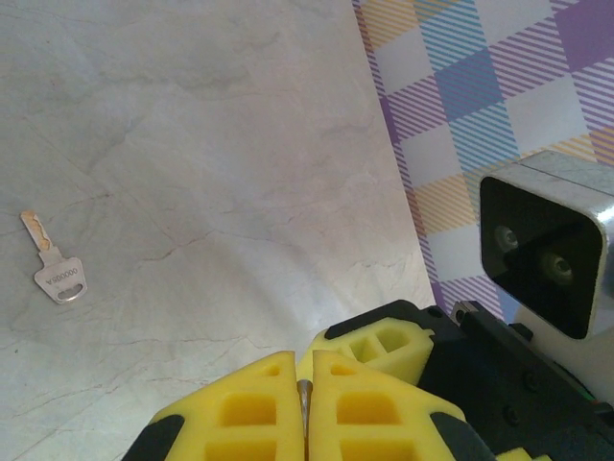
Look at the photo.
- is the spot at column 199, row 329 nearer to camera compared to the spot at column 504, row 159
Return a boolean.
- True
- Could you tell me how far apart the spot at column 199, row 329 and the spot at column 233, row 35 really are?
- About 0.279 meters.
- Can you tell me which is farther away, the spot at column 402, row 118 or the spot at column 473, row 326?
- The spot at column 402, row 118.
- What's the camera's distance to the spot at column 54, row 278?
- About 0.199 meters.
